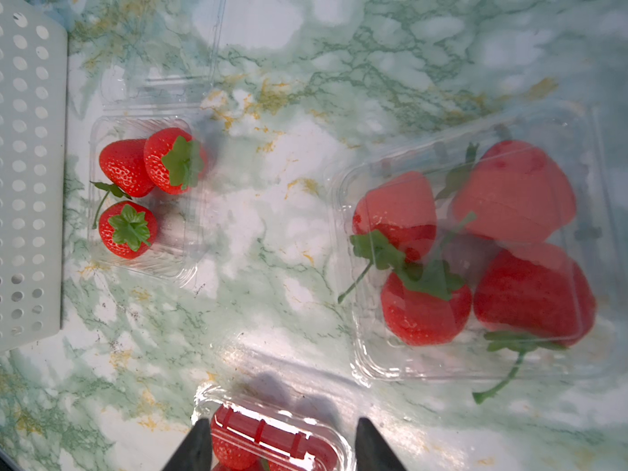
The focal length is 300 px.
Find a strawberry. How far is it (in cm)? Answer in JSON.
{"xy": [127, 221], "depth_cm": 21.5}
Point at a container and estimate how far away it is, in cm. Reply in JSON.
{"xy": [517, 193], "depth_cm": 12.1}
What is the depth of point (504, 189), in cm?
12.2
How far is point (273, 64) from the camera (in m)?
0.191
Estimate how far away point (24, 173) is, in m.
0.240
